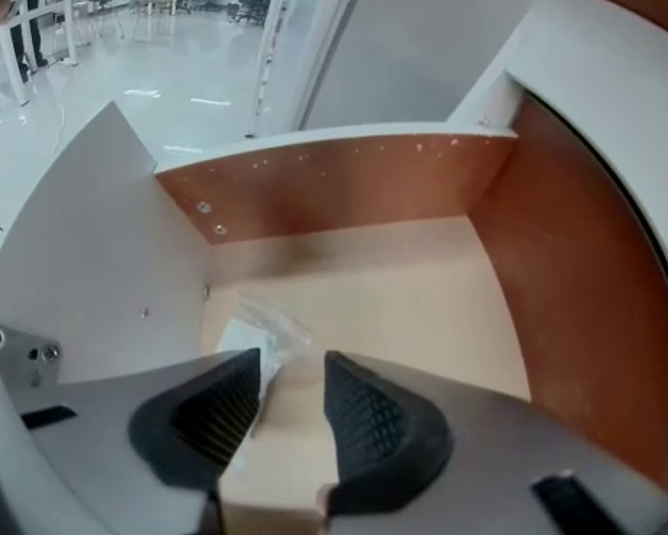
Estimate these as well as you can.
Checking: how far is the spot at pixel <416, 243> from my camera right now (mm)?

203

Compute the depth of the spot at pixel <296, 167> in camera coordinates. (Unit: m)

0.133

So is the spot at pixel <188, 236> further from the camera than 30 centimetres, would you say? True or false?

False

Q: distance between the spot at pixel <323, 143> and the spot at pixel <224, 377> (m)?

0.132

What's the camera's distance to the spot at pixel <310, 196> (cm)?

16.0

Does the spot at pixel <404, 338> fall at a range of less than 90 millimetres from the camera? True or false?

False

